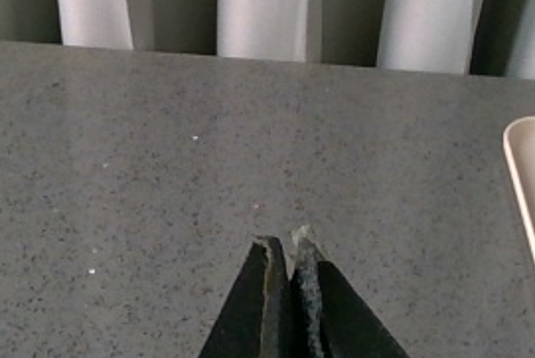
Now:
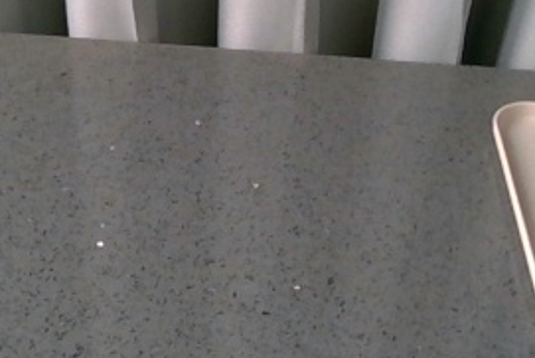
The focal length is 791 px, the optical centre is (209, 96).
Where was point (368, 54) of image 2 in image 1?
[372, 63]
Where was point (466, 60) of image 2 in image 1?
[475, 69]
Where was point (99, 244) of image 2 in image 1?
[91, 271]
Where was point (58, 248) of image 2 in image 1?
[47, 275]
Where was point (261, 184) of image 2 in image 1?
[261, 205]
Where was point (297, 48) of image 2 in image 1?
[298, 57]
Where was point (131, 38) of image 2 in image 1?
[126, 46]
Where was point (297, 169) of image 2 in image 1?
[298, 188]
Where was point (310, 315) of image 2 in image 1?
hidden
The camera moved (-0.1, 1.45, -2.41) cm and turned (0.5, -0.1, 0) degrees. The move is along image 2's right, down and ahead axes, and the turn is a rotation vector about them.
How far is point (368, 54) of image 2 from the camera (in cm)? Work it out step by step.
In image 1: (372, 63)
Lens distortion: small
With the camera's turn undone = (372, 63) rotated by (-0.5, 0.1, 0) degrees = (373, 70)
Parallax in y = 70 - 54 = 16 px
Pixels from centre = 70 - 96 = -26 px
Depth = (focal length * move down - pixels from centre * move ahead) / parallax = (791 * 1.45 - (-26) * (-2.41)) / 16 = (1146.95 - 62.66) / 16 = 1084.29 / 16 = 67.8 cm
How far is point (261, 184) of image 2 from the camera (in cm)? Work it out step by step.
In image 1: (261, 205)
Lens distortion: small
With the camera's turn undone = (261, 205) rotated by (-0.5, 0.1, 0) degrees = (262, 212)
Parallax in y = 212 - 184 = 28 px
Pixels from centre = 212 - 96 = 116 px
Depth = (focal length * move down - pixels from centre * move ahead) / parallax = (791 * 1.45 - 116 * (-2.41)) / 28 = (1146.95 - (-279.56)) / 28 = 1426.51 / 28 = 50.9 cm
